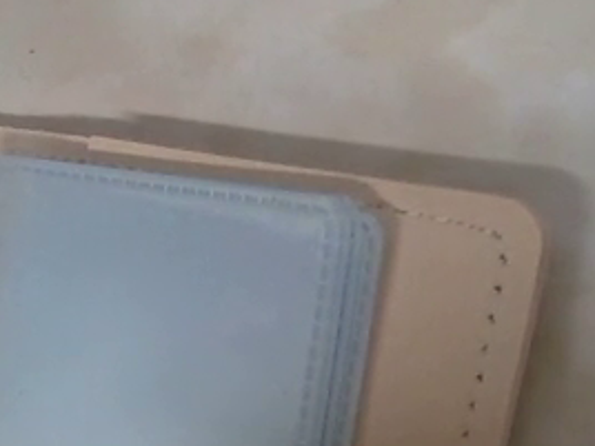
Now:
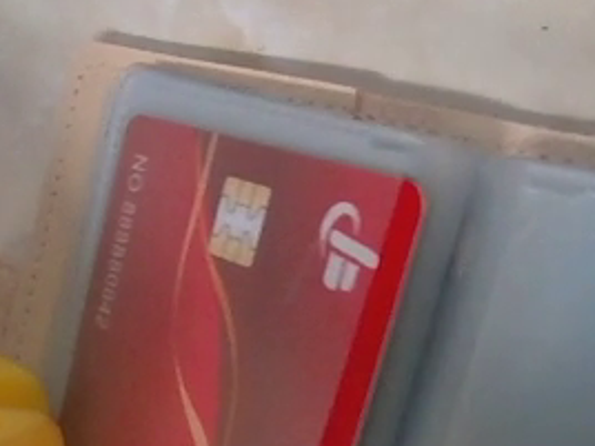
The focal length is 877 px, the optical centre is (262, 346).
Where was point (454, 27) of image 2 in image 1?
out of view
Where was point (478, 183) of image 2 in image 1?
out of view
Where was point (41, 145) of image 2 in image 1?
out of view
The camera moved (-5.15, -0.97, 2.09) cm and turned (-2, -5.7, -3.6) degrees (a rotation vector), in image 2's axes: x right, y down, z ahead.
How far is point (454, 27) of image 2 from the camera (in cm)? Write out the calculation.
Same point in image 1: out of view, so can't triangulate
Depth by eye ~ 11.1 cm
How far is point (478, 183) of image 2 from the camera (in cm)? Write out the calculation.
Same point in image 1: out of view, so can't triangulate
Depth by eye ~ 9.8 cm
